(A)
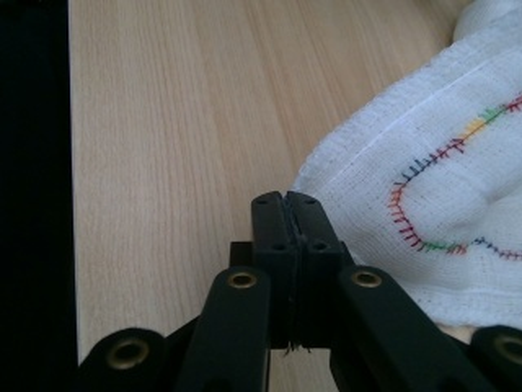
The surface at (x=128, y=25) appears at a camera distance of 163 mm.
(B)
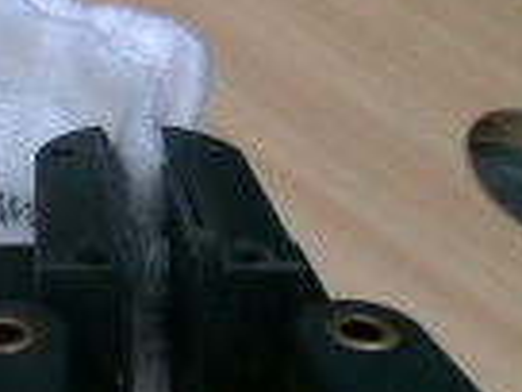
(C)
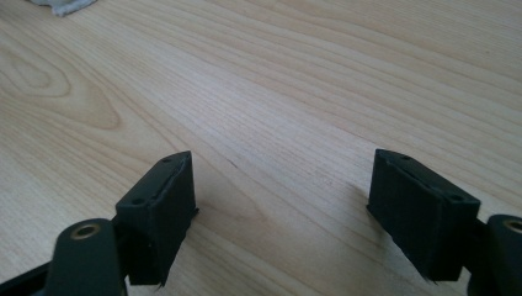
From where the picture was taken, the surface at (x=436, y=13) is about 173 mm away.
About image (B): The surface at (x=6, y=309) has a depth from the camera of 67 mm.
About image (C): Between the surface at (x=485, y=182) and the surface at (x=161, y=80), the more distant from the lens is the surface at (x=161, y=80).
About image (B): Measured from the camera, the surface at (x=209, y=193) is 86 mm away.
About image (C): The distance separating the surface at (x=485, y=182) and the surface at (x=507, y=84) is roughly 66 mm.
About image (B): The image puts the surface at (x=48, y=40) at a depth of 103 mm.
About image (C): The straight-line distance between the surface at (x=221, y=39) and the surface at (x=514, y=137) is 160 mm.
